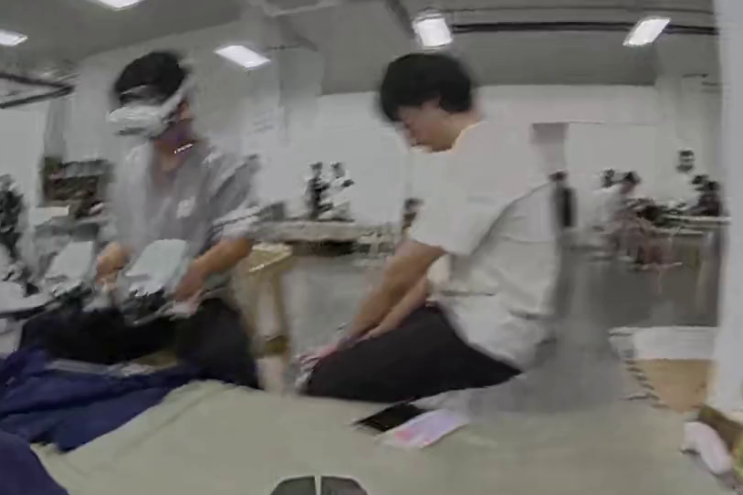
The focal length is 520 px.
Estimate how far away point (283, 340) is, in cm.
171.4
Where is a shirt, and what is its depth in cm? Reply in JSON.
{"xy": [489, 214], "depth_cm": 103.5}
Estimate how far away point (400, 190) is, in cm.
871.5
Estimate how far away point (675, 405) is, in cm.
181.0
